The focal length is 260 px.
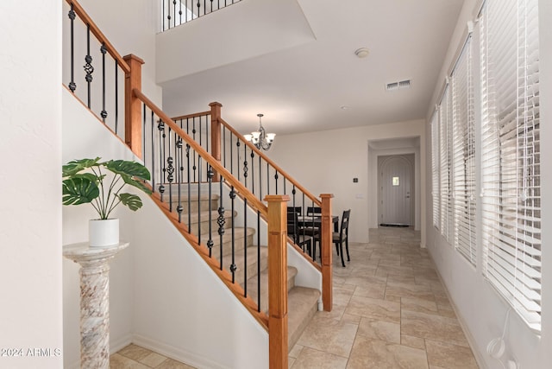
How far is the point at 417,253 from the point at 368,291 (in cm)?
246

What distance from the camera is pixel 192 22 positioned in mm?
3443

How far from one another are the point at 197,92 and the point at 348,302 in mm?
3732

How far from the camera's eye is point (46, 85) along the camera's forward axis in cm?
65

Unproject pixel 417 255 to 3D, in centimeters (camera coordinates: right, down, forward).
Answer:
(273, 136, 496)

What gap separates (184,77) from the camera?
358 cm

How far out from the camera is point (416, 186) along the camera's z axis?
318 inches

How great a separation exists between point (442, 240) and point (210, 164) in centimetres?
319

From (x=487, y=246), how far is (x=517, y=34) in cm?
126

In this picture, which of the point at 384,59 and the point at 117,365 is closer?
the point at 117,365

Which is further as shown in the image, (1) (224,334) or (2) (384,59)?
(2) (384,59)

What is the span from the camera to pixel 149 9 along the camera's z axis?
12.4ft

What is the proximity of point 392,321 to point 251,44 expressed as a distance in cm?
331

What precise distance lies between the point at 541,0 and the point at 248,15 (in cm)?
274

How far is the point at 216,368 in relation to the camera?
1801 millimetres

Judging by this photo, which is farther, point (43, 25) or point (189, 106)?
point (189, 106)

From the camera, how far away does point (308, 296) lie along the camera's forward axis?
259 centimetres

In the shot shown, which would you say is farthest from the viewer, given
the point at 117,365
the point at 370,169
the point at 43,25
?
the point at 370,169

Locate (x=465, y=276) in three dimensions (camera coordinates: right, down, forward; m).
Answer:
(1.67, 0.80, 2.27)

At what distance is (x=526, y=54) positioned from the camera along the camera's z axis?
1.20 metres

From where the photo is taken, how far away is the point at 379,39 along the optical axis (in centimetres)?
265

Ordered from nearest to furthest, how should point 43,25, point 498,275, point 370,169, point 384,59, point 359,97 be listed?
point 43,25 < point 498,275 < point 384,59 < point 359,97 < point 370,169

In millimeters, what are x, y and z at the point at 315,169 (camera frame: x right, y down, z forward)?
(1051, -393, 6898)
